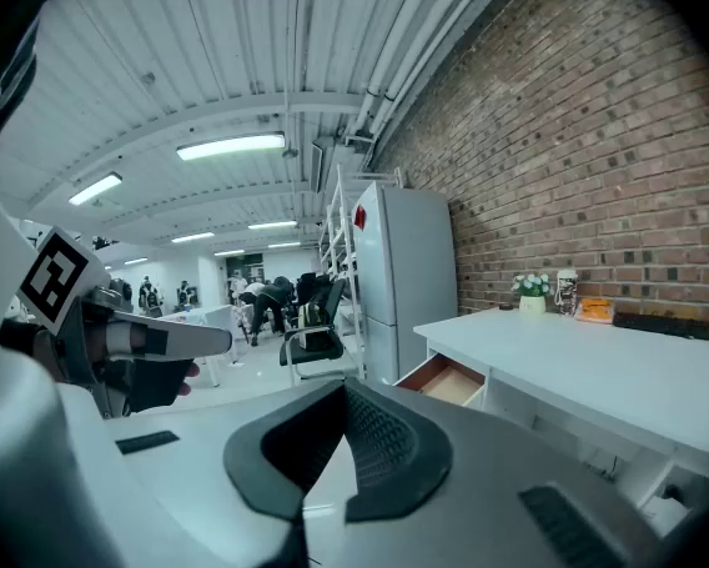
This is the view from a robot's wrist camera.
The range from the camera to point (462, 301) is 4.0 feet.
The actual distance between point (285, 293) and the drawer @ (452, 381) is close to 9.9 feet.
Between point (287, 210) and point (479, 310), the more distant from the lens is point (287, 210).
